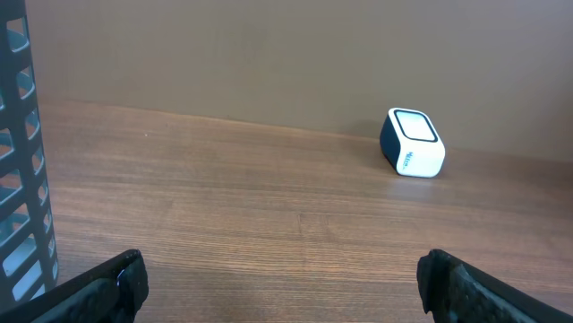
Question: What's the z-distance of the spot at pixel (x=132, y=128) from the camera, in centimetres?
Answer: Roughly 51.3 cm from the viewpoint.

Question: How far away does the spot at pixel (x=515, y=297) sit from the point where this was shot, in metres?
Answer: Looks like 0.063 m.

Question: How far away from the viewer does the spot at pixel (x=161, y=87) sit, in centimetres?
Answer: Close to 57.7 cm.

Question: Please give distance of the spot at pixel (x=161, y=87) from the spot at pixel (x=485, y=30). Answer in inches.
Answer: I get 25.4 in.

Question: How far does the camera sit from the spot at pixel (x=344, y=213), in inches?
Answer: Approximately 16.0 in.

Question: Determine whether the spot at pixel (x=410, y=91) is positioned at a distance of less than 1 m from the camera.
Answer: Yes

